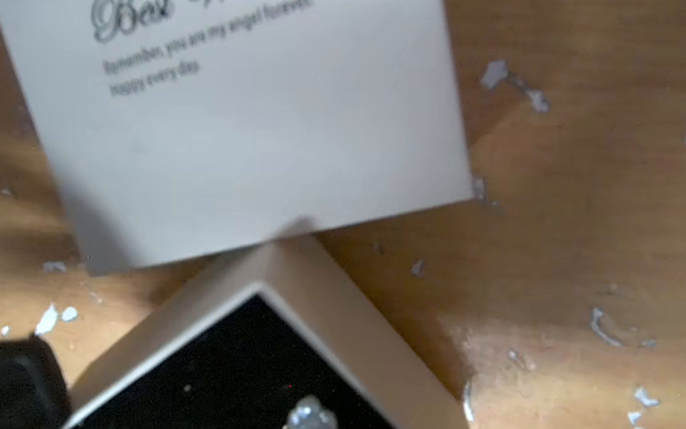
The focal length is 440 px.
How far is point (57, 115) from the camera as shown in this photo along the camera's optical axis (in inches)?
3.18

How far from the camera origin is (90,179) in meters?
0.08

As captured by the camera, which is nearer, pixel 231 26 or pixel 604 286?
pixel 231 26

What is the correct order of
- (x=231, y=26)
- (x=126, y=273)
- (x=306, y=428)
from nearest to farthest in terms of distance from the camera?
(x=231, y=26) → (x=306, y=428) → (x=126, y=273)

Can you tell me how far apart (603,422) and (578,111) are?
7.3cm

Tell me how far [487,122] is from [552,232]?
0.03 m

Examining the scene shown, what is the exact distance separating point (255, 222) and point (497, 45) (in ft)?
0.21

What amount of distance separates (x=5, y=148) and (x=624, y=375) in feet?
0.58

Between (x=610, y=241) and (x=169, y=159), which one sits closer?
(x=169, y=159)

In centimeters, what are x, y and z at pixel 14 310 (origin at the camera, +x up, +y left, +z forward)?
(-3.0, 11.0, 13.7)

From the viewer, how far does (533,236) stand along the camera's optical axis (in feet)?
0.36

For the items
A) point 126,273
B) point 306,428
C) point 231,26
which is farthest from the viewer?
point 126,273

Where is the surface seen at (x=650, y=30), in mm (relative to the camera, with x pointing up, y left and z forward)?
(35, -62, 98)

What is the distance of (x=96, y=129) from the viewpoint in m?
0.08

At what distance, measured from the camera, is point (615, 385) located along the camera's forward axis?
116 mm

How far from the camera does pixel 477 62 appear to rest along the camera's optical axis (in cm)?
10.3

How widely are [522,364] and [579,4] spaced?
0.259ft

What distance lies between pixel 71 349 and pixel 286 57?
0.400 feet

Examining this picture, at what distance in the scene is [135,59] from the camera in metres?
0.08

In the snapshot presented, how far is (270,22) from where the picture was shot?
0.07 metres

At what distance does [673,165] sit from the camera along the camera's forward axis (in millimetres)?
103

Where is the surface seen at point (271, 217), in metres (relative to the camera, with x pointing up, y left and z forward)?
(-0.001, 0.013, 0.081)
